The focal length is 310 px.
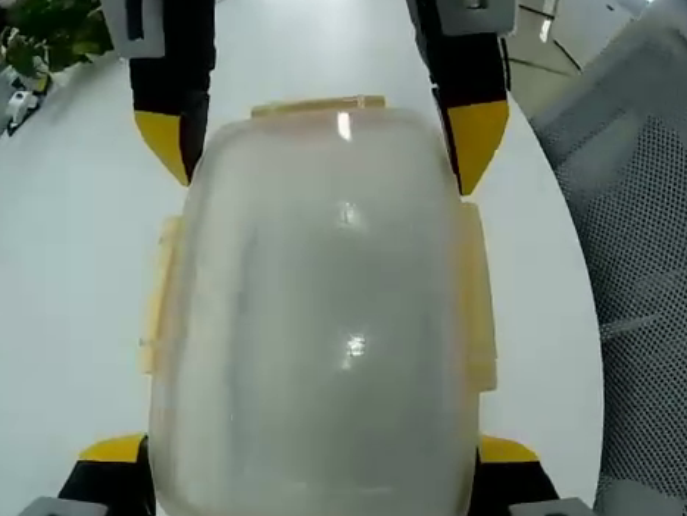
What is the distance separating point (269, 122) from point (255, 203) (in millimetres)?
46

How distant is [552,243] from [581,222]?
58mm

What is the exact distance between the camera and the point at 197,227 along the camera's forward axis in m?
0.115

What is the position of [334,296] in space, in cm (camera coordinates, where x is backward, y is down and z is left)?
(-10.0, 1.2, 0.3)

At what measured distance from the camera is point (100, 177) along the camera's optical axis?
237 millimetres

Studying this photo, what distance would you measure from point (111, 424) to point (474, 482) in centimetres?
21.5

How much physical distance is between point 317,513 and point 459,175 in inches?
4.94

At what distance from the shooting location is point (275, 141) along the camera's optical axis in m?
0.128

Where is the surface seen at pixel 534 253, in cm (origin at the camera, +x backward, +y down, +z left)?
(-17.1, -0.6, -12.1)

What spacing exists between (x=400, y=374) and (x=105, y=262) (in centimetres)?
23.3

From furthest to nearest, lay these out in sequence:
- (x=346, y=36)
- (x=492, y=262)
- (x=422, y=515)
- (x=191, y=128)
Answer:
(x=346, y=36), (x=492, y=262), (x=191, y=128), (x=422, y=515)

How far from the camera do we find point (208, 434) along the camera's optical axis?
82 millimetres

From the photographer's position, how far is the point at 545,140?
0.701 ft

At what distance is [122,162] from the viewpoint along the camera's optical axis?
239 mm

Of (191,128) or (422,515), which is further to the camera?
(191,128)

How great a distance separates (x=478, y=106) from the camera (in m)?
0.083

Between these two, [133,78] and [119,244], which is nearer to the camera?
[133,78]

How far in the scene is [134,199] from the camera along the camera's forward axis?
0.708 ft

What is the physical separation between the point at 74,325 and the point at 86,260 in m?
0.056

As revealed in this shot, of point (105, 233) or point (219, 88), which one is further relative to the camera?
point (219, 88)

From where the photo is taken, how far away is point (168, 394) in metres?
0.087

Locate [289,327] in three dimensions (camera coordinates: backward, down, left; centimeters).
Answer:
(-9.7, 2.2, 1.7)

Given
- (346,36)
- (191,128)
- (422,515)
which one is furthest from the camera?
(346,36)
